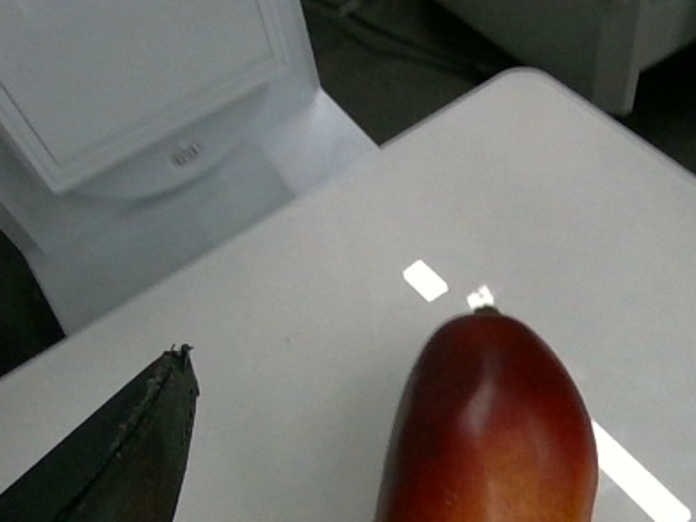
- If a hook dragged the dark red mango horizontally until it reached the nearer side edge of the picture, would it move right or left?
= right
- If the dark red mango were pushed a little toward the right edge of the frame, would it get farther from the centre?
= yes
